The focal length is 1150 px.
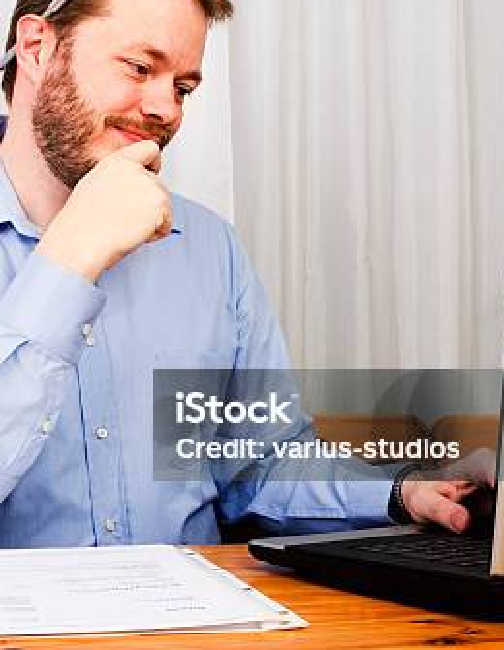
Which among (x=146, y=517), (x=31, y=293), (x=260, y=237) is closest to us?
(x=31, y=293)

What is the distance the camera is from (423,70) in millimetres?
2115

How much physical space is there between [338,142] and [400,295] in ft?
0.98

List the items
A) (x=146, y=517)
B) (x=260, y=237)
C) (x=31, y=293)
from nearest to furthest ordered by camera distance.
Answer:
(x=31, y=293), (x=146, y=517), (x=260, y=237)

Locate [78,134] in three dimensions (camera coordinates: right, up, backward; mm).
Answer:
(-216, 236, -1409)

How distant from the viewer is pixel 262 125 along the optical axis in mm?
2018

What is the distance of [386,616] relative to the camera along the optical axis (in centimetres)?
80

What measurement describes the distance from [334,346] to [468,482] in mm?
954

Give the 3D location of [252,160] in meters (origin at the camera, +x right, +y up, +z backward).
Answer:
(0.00, 0.29, -2.02)

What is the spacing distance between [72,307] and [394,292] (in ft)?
3.67

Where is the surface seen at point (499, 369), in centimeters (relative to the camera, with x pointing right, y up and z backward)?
(45, -8, -215)

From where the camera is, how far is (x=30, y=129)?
57.6 inches

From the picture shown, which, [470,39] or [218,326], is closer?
[218,326]

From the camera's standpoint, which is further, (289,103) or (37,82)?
(289,103)

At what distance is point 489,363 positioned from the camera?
2.14 m

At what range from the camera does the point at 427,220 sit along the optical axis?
6.95 ft

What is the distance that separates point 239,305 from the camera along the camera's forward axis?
5.15 ft

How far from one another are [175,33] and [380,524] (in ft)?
2.16

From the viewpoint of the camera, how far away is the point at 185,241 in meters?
1.54

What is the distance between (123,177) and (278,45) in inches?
36.6

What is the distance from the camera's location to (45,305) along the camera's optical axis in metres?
1.05

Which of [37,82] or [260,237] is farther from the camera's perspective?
[260,237]

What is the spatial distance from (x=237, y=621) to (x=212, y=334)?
0.79 metres
